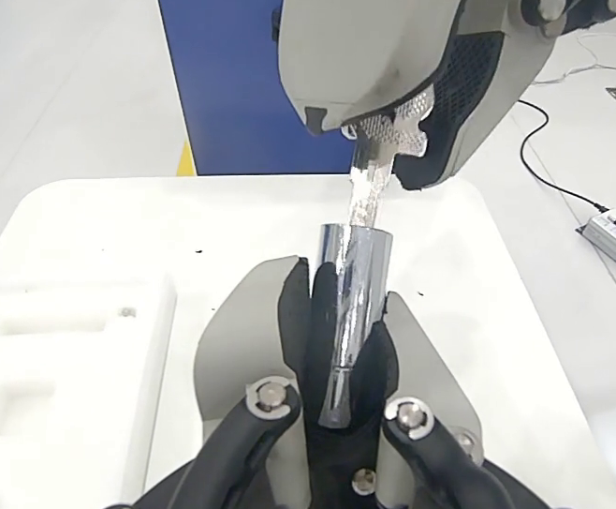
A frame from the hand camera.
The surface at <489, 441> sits 14.0 inches from the camera.
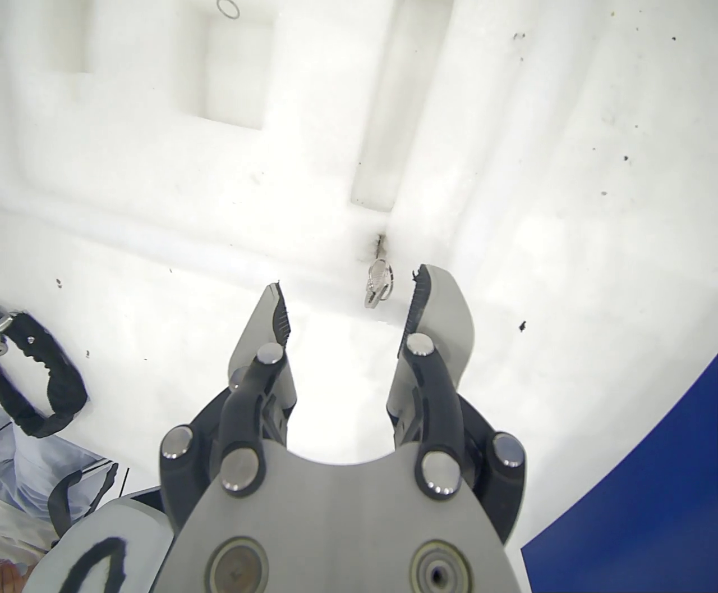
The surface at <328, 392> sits 9.2 inches from the camera.
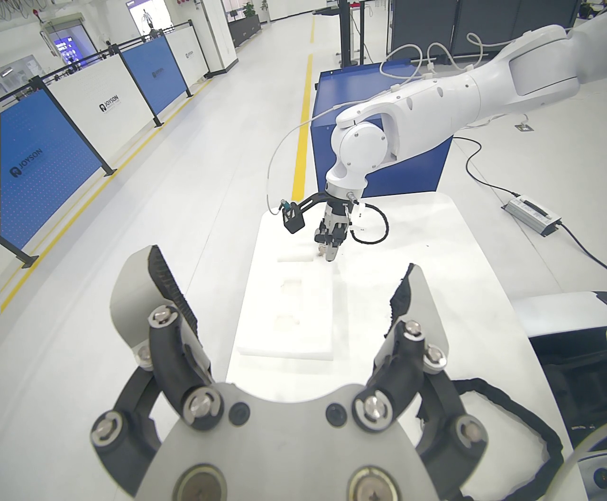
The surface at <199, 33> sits 183.5 inches from the camera.
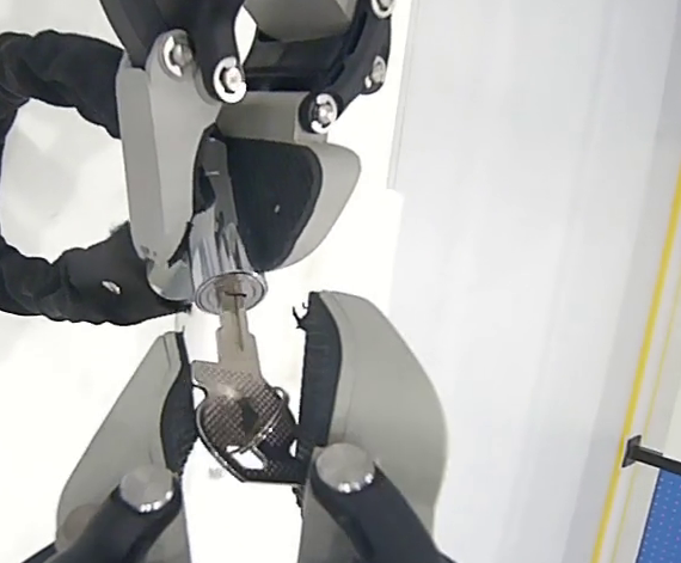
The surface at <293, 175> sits 6.0 inches from the camera.
